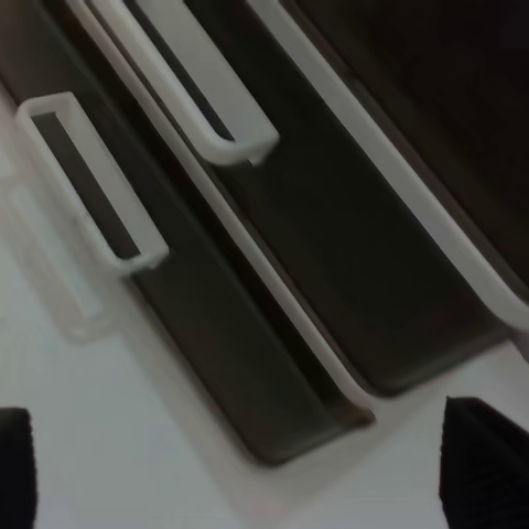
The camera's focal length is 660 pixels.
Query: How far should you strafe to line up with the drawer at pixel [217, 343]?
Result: left 0.002 m
